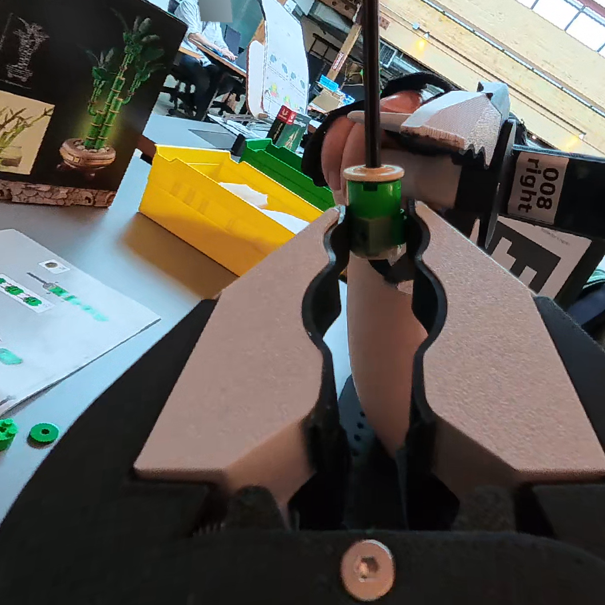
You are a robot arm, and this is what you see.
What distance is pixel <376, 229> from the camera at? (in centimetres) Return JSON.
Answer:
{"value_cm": 12.9}
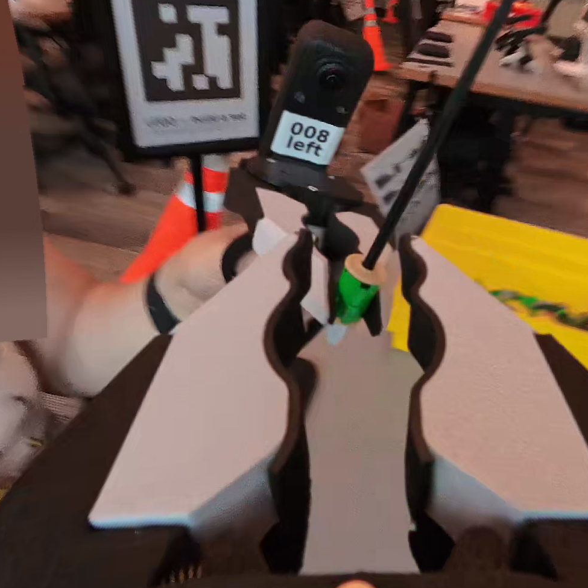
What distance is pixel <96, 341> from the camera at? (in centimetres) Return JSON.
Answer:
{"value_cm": 44.7}
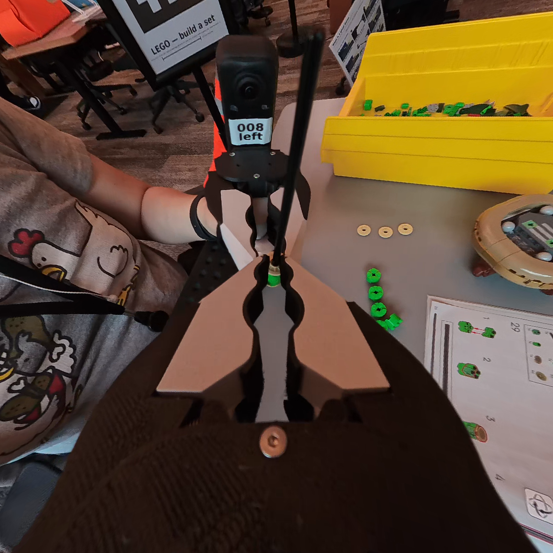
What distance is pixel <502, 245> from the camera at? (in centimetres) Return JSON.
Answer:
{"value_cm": 22.4}
